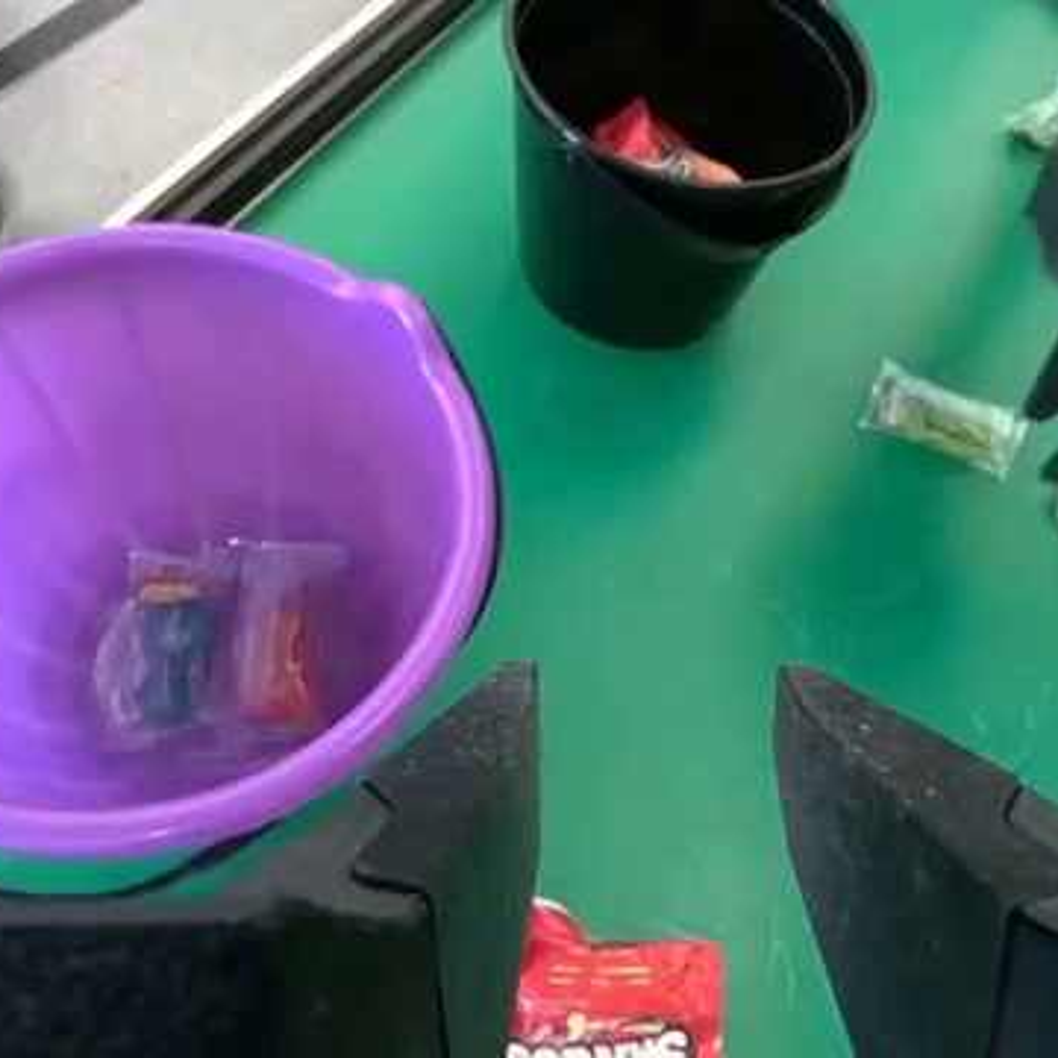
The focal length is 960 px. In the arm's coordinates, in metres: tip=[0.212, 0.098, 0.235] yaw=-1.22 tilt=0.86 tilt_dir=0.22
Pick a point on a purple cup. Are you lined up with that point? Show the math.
Purple cup: pixel (69, 442)
Where the gripper would land, going straight down: (505, 939)
Gap right in the picture ≈ -0.146 m
Gap up in the picture ≈ 0.132 m
Picture right, in the arm's axes = (cos(yaw), sin(yaw)) = (cos(-1.22), sin(-1.22)) = (0.344, -0.939)
Picture up, in the arm's axes = (-sin(yaw), cos(yaw)) = (0.939, 0.344)
Move = gap right · picture right + gap up · picture up = -0.146 · (0.344, -0.939) + 0.132 · (0.939, 0.344) = (0.074, 0.183) m
Target = tip + move = (0.212, 0.098) + (0.074, 0.183) = (0.286, 0.281) m
Length of the move = √(0.074² + 0.183²) = 0.197 m
Lined up (within 0.02 m)? 0.197 ≥ 0.02, so no
